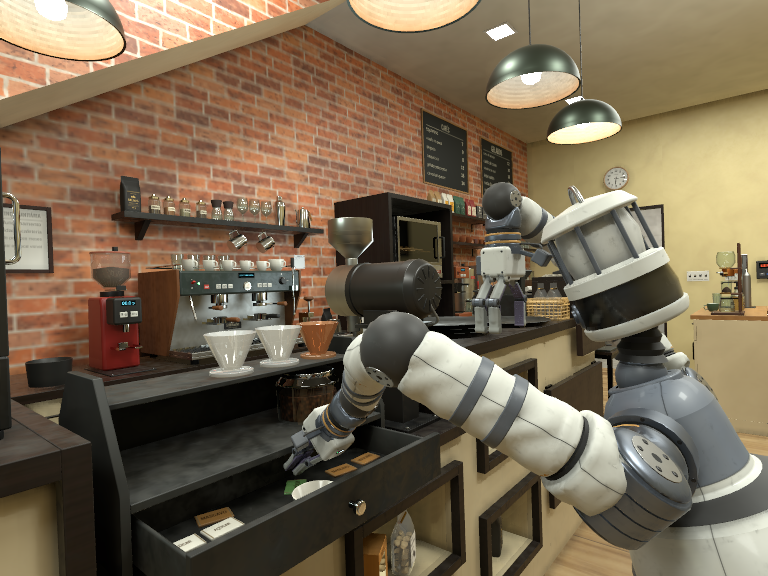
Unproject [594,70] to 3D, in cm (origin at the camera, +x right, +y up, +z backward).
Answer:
(202.7, 209.4, -441.1)

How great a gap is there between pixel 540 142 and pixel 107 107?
570.5 cm

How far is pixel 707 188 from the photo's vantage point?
17.583 ft

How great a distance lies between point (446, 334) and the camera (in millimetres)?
1555

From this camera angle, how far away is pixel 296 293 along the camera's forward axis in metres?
2.799

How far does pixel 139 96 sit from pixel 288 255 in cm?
131.2

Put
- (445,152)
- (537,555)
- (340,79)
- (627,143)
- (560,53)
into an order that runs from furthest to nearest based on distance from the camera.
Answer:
(627,143) → (445,152) → (340,79) → (537,555) → (560,53)

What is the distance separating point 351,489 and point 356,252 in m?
0.835

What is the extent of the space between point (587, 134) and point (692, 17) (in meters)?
2.052

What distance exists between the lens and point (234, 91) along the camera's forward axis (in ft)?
9.832

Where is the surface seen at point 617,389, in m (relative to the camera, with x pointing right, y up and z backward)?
(0.346, -0.151, -0.680)

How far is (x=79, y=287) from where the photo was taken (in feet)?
7.534

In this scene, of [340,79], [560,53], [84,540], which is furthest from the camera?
[340,79]

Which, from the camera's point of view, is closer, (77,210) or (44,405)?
(44,405)

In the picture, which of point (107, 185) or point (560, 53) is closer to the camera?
point (560, 53)

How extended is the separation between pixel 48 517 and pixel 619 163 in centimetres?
666.8

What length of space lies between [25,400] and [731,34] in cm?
535.8

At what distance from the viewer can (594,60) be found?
4.206 meters

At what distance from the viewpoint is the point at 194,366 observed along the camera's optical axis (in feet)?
7.048

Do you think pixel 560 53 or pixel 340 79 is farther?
pixel 340 79

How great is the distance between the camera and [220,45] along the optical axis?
2615 mm

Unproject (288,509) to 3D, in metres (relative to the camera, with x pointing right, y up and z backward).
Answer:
(-0.142, -0.329, -0.681)

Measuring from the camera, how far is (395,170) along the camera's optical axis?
430.1 cm
